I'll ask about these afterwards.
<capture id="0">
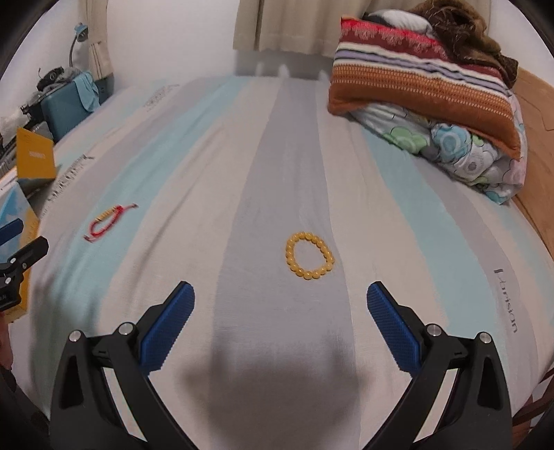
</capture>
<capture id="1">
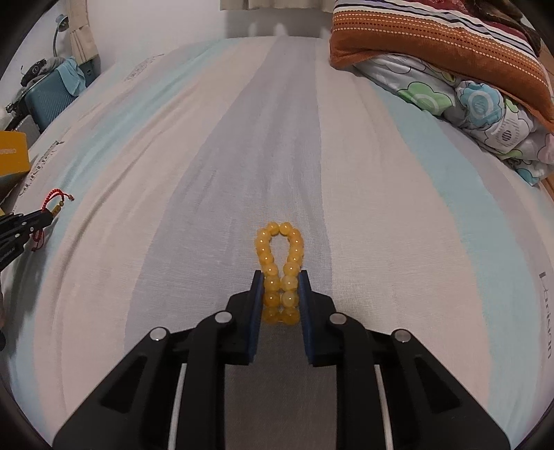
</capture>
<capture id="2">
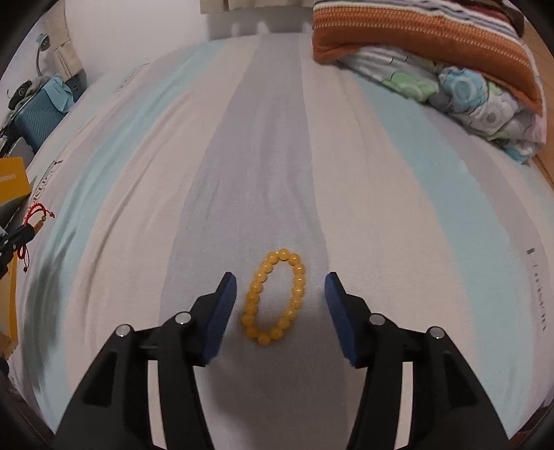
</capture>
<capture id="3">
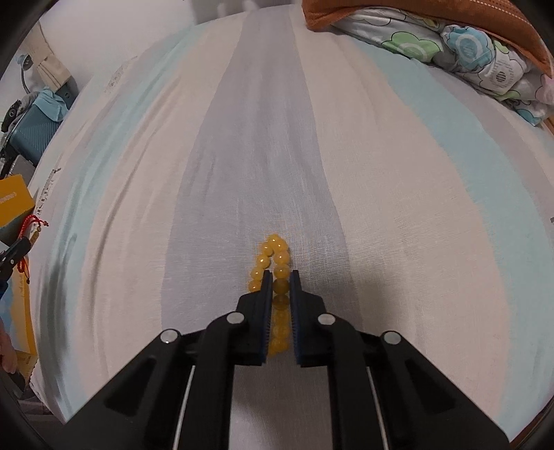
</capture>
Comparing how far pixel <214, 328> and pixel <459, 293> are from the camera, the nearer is pixel <214, 328>.
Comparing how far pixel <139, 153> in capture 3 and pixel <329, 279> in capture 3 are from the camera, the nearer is pixel <329, 279> in capture 3.
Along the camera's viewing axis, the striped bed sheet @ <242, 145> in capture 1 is 0.23 metres out.
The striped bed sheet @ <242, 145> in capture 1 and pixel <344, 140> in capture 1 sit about 0.13 metres from each other.
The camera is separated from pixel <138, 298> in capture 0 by 0.20 metres.
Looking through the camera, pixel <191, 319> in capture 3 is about 0.14 metres away.
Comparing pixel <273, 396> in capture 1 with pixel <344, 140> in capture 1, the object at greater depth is pixel <344, 140> in capture 1.
